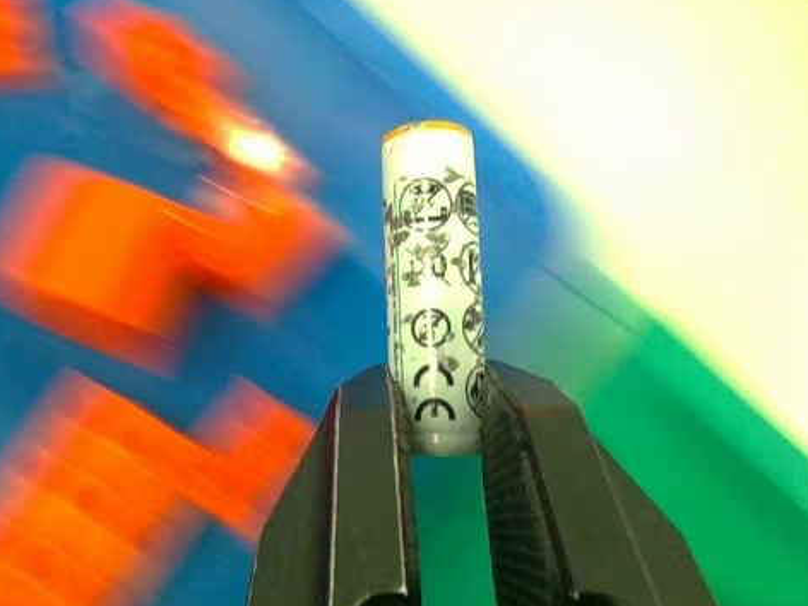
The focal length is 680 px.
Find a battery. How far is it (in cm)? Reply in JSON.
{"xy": [428, 286], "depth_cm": 9.5}
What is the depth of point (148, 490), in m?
0.143
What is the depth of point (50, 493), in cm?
13.9
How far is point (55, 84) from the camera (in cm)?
18.1
